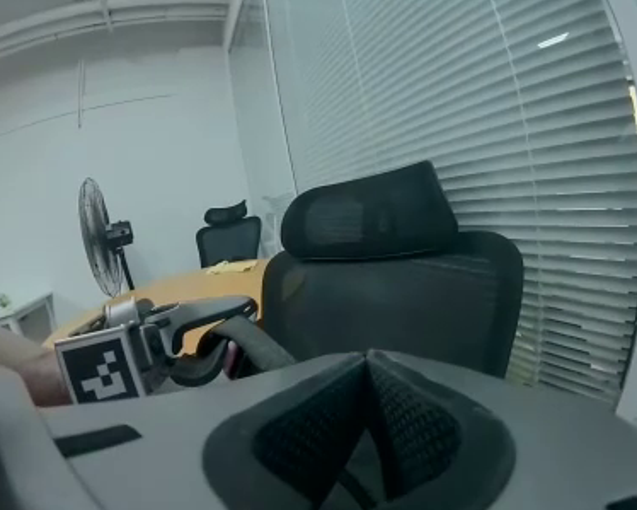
* **true distance the surface at (189, 99) to the surface at (225, 214) (m):** 1.09
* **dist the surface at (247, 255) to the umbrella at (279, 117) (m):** not in this picture
